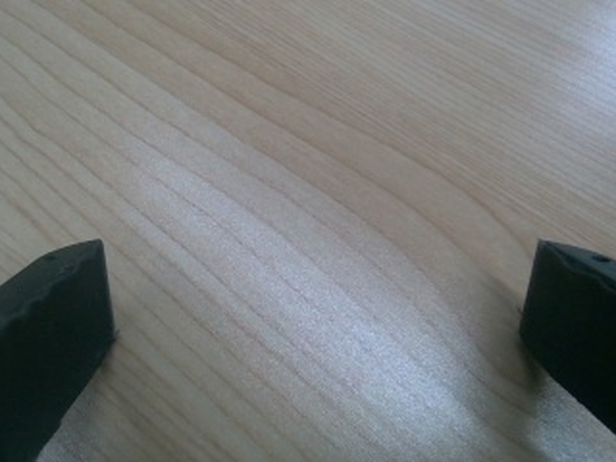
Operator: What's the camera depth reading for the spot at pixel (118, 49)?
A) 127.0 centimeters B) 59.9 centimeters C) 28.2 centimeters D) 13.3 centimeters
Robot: D
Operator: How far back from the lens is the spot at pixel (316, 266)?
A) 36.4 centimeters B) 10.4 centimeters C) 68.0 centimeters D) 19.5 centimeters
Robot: B
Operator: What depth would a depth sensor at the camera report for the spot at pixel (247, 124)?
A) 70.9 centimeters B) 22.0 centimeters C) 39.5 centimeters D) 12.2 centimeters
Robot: D
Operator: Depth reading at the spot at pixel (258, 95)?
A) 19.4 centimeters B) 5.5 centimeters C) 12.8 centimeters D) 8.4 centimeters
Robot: C
